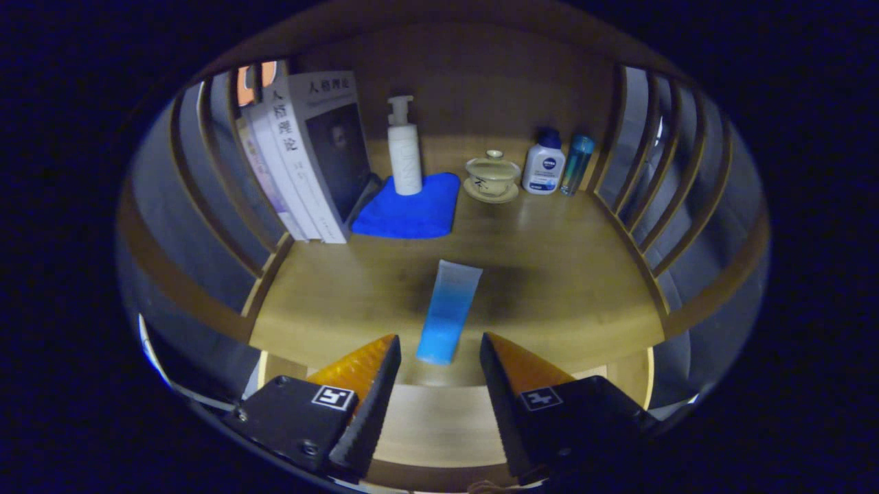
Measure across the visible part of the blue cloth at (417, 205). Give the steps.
True size ≈ 12.7 cm
Opposite edges: (365, 205), (454, 205)
Size in pixels = 454 − 365 = 89 px
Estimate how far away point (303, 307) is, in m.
0.206
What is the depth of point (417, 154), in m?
0.297
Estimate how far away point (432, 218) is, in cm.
28.2
